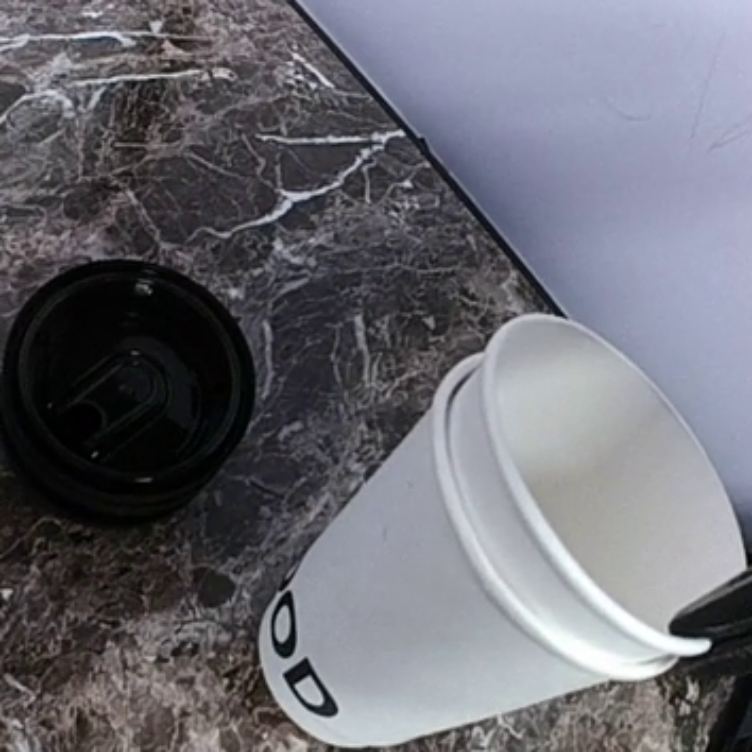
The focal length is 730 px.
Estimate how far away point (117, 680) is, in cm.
22.2
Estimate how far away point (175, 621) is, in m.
0.245
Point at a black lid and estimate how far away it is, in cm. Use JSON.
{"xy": [126, 398], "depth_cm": 23.4}
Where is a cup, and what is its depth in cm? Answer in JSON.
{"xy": [523, 551], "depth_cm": 13.3}
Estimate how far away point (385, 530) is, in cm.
16.3
